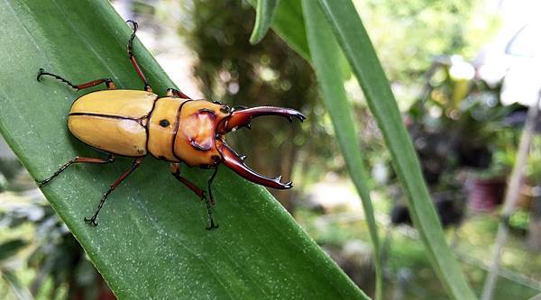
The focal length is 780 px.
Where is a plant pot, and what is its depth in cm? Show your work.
Location: (486, 194)
Edge pixels: (469, 204), (505, 183)
Apparent size = sqrt((505 - 469)^2 + (204 - 183)^2) = 42 px
Actual size: about 21.0 cm
Distance = focal length * actual size / apparent size = 780 * 21.0 / 42 = 390.0 cm
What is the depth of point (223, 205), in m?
0.64
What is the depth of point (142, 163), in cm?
70.6
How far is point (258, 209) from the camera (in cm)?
63.6
